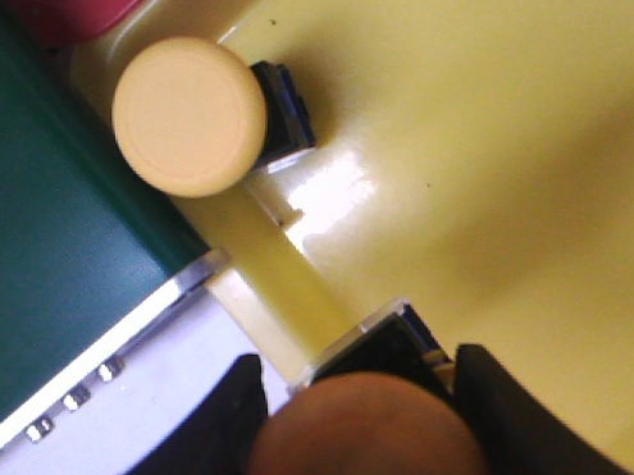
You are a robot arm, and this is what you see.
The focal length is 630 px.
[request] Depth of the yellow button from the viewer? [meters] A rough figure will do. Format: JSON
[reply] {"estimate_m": 0.15}
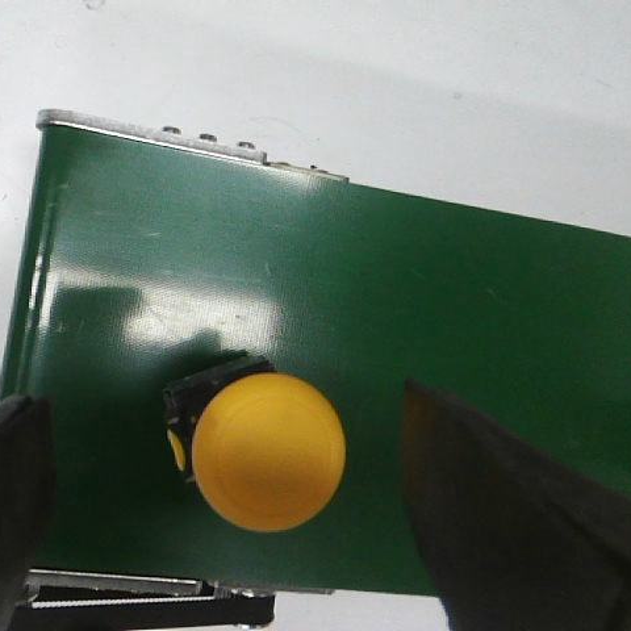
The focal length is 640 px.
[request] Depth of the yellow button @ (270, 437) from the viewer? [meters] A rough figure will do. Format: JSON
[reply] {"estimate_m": 0.16}
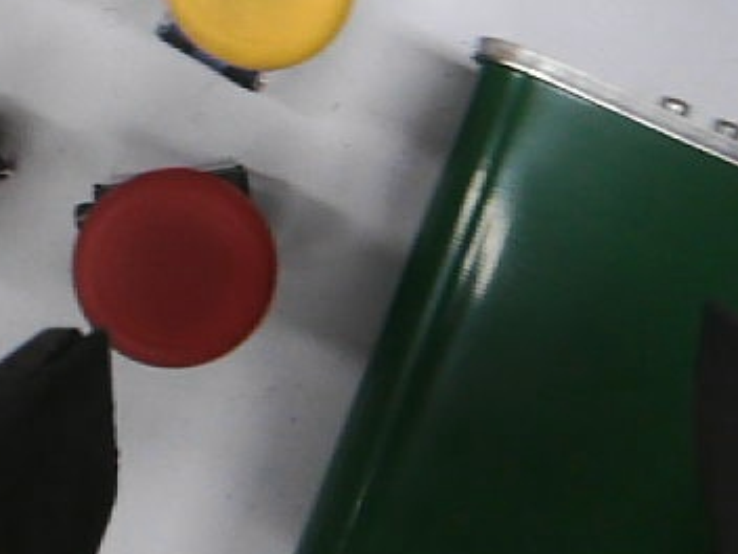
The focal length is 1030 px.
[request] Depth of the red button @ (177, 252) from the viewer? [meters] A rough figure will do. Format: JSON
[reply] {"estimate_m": 0.20}
